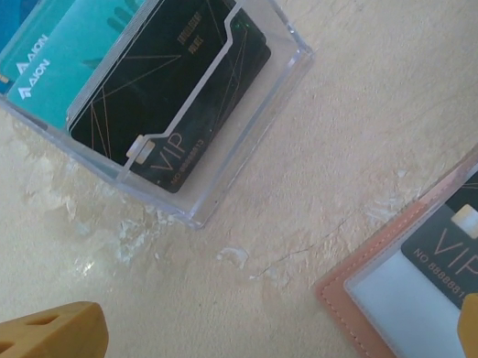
left/right shift for the blue card seen at (14,12) = 116 mm to the left
pre-approach fingertip alignment for the teal card seen at (88,39) = 82 mm to the left, 60 mm up
the blue card seen at (14,12) observed depth = 154 mm
Cam-frame fingertip up/down to face the blue card seen at (14,12) = Up
